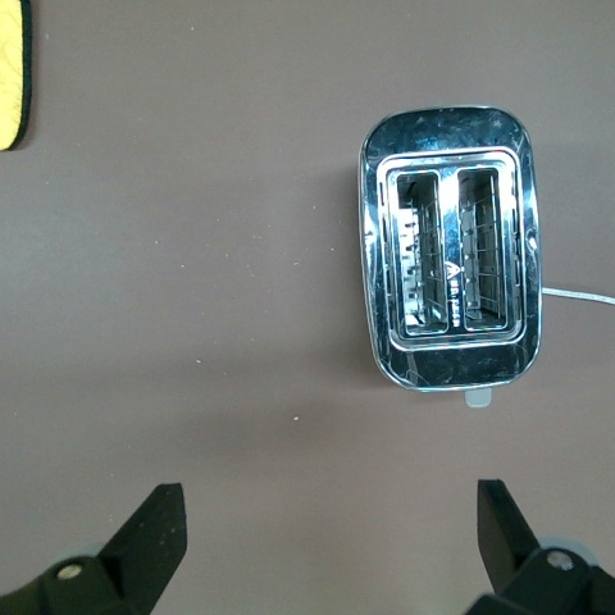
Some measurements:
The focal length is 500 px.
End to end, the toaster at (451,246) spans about 24.2 centimetres.
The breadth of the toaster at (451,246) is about 15.6 centimetres.
